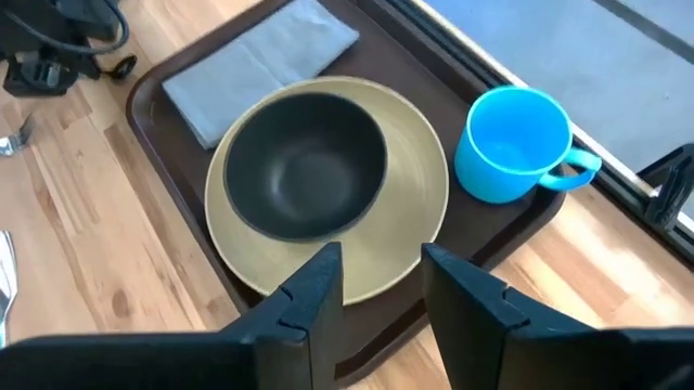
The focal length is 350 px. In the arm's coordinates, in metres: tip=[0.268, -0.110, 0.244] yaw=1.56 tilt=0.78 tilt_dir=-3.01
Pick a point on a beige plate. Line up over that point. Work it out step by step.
Beige plate: at (398, 225)
Spot straight below the gripper: (403, 320)
Offset right in the image ≈ 0.000 m
Offset up in the image ≈ 0.092 m
Image right, in the arm's axes = (cos(yaw), sin(yaw)) = (cos(1.56), sin(1.56)) = (0.011, 1.000)
Image up, in the arm's axes = (-sin(yaw), cos(yaw)) = (-1.000, 0.011)
Move = offset right × image right + offset up × image up = 0.000 × (0.011, 1.000) + 0.092 × (-1.000, 0.011) = (-0.092, 0.001) m
Target = tip + move = (0.268, -0.110) + (-0.092, 0.001) = (0.176, -0.109) m
Distance to move = √((-0.092)² + 0.001²) = 0.092 m
Already lined up (within 0.02 m)? 0.092 ≥ 0.02, so no
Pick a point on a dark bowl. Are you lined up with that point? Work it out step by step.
Dark bowl: at (307, 156)
Spot straight below the gripper: (403, 320)
Offset right in the image ≈ -0.092 m
Offset up in the image ≈ 0.164 m
Image right, in the arm's axes = (cos(yaw), sin(yaw)) = (cos(1.56), sin(1.56)) = (0.011, 1.000)
Image up, in the arm's axes = (-sin(yaw), cos(yaw)) = (-1.000, 0.011)
Move = offset right × image right + offset up × image up = -0.092 × (0.011, 1.000) + 0.164 × (-1.000, 0.011) = (-0.165, -0.090) m
Target = tip + move = (0.268, -0.110) + (-0.165, -0.090) = (0.103, -0.200) m
Distance to move = √((-0.165)² + (-0.090)²) = 0.188 m
Lined up (within 0.02 m)? 0.188 ≥ 0.02, so no
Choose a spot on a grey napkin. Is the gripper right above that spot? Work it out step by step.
Grey napkin: at (280, 53)
Spot straight below the gripper: (403, 320)
Offset right in the image ≈ -0.141 m
Offset up in the image ≈ 0.328 m
Image right, in the arm's axes = (cos(yaw), sin(yaw)) = (cos(1.56), sin(1.56)) = (0.011, 1.000)
Image up, in the arm's axes = (-sin(yaw), cos(yaw)) = (-1.000, 0.011)
Move = offset right × image right + offset up × image up = -0.141 × (0.011, 1.000) + 0.328 × (-1.000, 0.011) = (-0.330, -0.137) m
Target = tip + move = (0.268, -0.110) + (-0.330, -0.137) = (-0.062, -0.247) m
Distance to move = √((-0.330)² + (-0.137)²) = 0.357 m
Lined up (within 0.02 m)? 0.357 ≥ 0.02, so no
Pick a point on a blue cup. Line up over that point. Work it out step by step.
Blue cup: at (514, 145)
Spot straight below the gripper: (403, 320)
Offset right in the image ≈ 0.123 m
Offset up in the image ≈ 0.168 m
Image right, in the arm's axes = (cos(yaw), sin(yaw)) = (cos(1.56), sin(1.56)) = (0.011, 1.000)
Image up, in the arm's axes = (-sin(yaw), cos(yaw)) = (-1.000, 0.011)
Move = offset right × image right + offset up × image up = 0.123 × (0.011, 1.000) + 0.168 × (-1.000, 0.011) = (-0.167, 0.125) m
Target = tip + move = (0.268, -0.110) + (-0.167, 0.125) = (0.101, 0.015) m
Distance to move = √((-0.167)² + 0.125²) = 0.209 m
Already lined up (within 0.02 m)? 0.209 ≥ 0.02, so no
